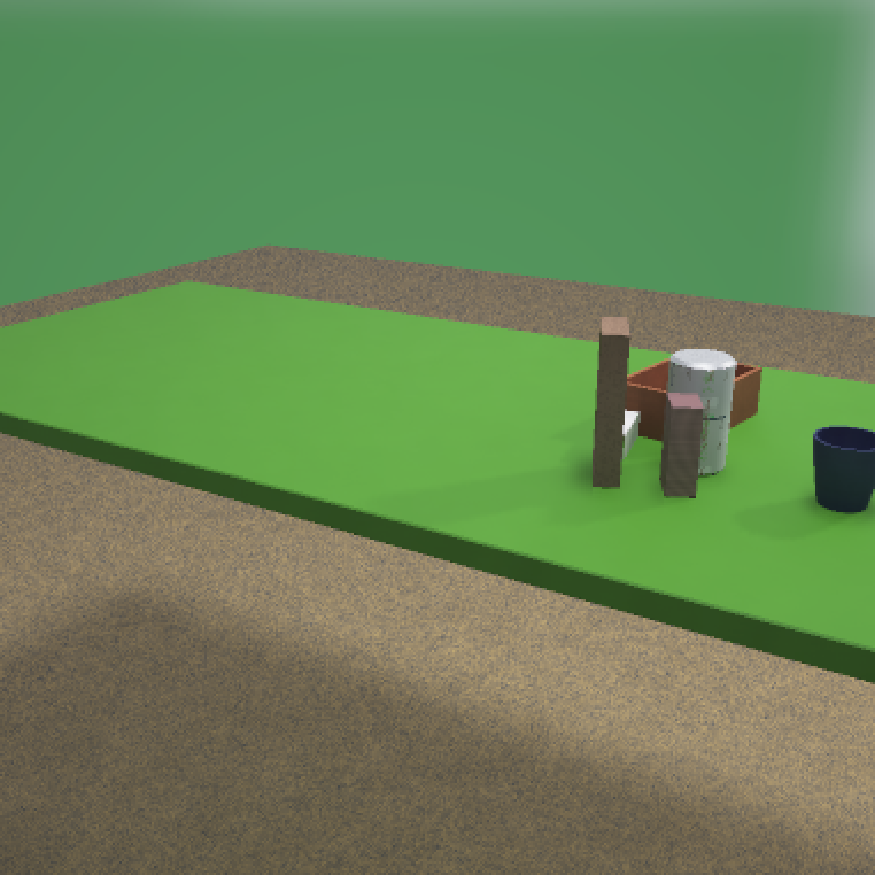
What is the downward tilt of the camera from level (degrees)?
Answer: 20 deg
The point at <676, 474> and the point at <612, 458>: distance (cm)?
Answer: 6.5 cm
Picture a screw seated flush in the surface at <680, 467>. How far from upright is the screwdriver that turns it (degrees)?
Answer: 89 deg
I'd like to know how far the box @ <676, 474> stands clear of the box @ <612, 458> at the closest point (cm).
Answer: 4.1 cm
